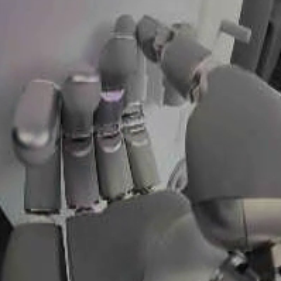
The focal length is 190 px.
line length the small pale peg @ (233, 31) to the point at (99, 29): 19.2 cm
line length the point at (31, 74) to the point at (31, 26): 2.3 cm
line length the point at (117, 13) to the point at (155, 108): 10.4 cm
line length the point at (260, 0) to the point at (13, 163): 54.4 cm
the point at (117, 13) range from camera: 12.1 cm
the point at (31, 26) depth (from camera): 8.7 cm
